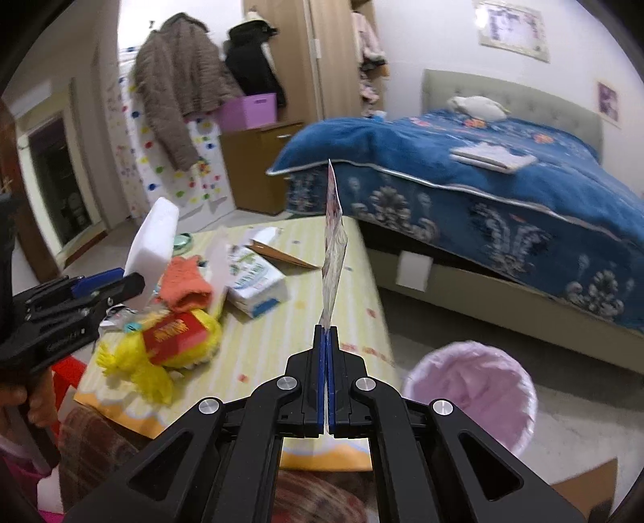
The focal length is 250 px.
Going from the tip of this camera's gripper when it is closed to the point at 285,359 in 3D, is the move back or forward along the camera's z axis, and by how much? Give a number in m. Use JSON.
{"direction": "forward", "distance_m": 0.139}

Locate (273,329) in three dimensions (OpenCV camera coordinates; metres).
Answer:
(-0.065, 0.071, 0.305)

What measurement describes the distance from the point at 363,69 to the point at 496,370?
2546mm

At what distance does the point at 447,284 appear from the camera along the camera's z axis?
2.017 feet

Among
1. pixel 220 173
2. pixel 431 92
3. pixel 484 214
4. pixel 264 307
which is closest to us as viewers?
pixel 264 307

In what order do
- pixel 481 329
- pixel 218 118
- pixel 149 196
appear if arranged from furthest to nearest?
pixel 218 118
pixel 149 196
pixel 481 329

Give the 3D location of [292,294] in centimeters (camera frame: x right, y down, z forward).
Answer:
(-4.7, 3.0, 35.5)

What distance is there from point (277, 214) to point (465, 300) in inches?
51.82

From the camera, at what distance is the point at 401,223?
22.74 inches

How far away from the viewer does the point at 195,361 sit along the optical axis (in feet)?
0.824

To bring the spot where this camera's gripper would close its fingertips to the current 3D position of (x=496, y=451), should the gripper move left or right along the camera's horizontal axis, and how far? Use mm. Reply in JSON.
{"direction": "right", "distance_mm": 46}

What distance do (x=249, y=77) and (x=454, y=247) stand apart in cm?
168.6

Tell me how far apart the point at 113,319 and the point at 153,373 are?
190 mm

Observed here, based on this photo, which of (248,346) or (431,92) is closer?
(248,346)

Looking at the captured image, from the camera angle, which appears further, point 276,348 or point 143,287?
point 276,348

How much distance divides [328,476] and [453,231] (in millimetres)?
516

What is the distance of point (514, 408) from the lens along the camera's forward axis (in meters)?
0.317

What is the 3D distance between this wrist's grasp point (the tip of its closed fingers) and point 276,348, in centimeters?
17.2

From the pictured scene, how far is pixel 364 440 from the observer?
19.0cm

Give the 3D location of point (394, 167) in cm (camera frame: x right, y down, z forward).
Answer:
(14.8, -22.7, 48.4)

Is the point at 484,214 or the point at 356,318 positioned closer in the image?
the point at 356,318

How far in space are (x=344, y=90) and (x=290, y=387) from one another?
6.588 feet

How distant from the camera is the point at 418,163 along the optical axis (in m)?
0.457

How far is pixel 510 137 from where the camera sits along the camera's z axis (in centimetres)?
115.0

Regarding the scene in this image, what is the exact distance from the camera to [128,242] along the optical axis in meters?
1.692

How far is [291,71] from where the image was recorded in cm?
123.8

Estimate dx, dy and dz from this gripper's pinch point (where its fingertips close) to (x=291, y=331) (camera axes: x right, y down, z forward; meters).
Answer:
(-0.043, 0.035, 0.171)
